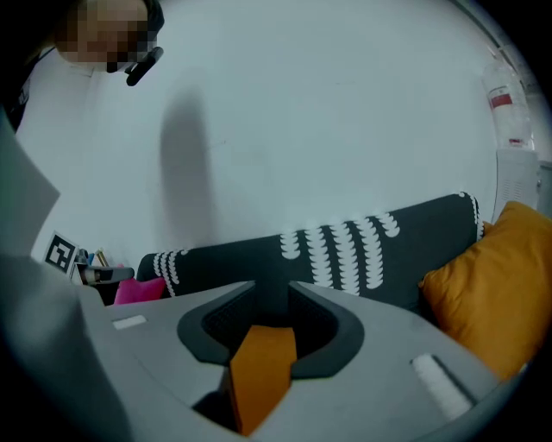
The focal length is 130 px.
### I'm trying to tell which is farther from the camera, the spot at pixel (157,235) or the spot at pixel (266,206).
spot at pixel (157,235)

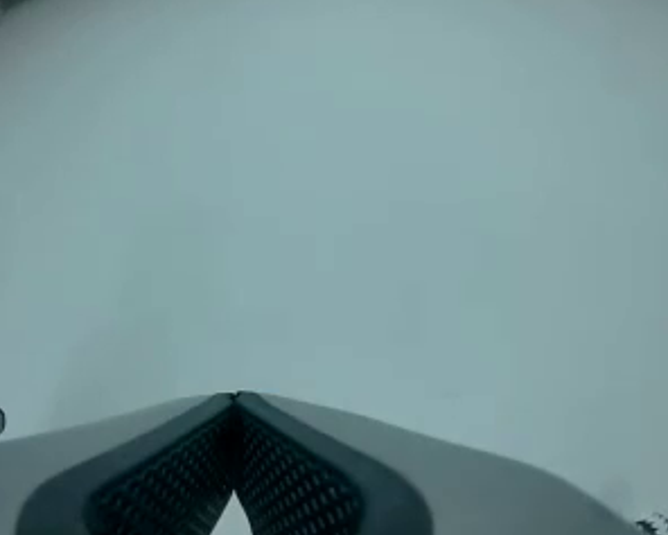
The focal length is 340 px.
### I'm trying to tell which is farther from the camera, the spot at pixel (405,129) or the spot at pixel (296,398).
spot at pixel (405,129)

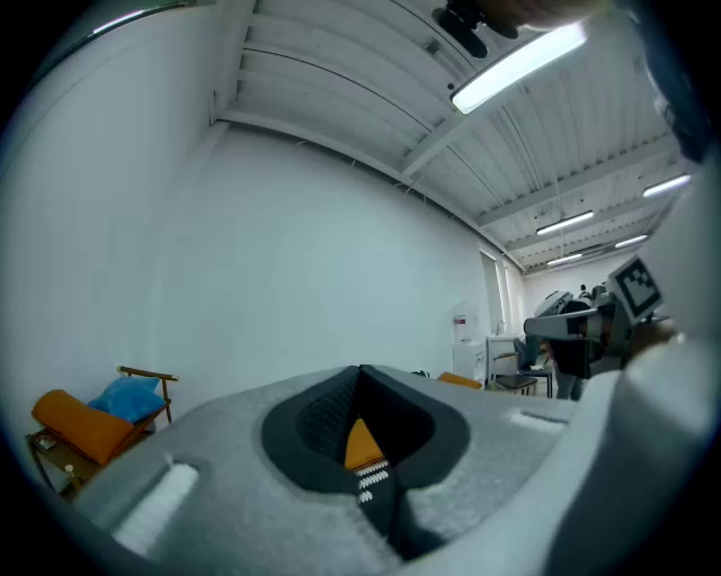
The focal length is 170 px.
### I'm trying to tell which is farther from the camera, the spot at pixel (491,298) or the spot at pixel (446,156).
spot at pixel (491,298)

